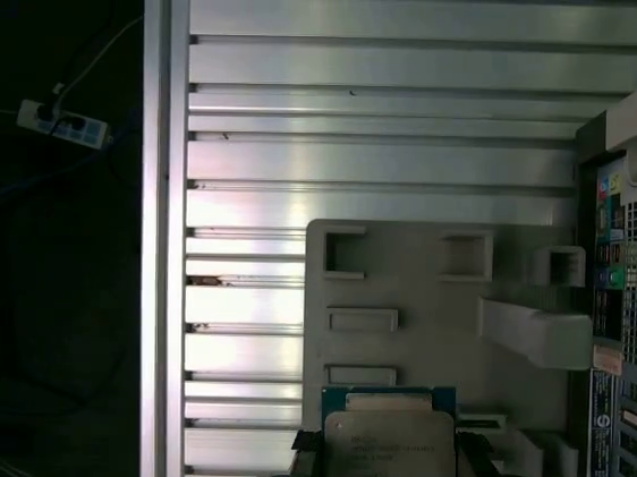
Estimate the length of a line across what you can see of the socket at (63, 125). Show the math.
Actual size: about 7.2 cm
Edge pixels: (60, 138), (68, 111)
Apparent size = sqrt((68 - 60)^2 + (138 - 111)^2) = 28 px
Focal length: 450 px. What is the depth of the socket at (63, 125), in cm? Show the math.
Distance = focal length * actual size / apparent size = 450 * 7.2 / 28 = 115.7 cm
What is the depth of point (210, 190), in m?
0.366
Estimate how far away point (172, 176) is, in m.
0.365
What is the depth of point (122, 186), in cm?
115.5
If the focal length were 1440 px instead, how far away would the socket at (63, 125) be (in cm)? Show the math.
Distance = focal length * actual size / apparent size = 1440 * 7.2 / 28 = 370.3 cm
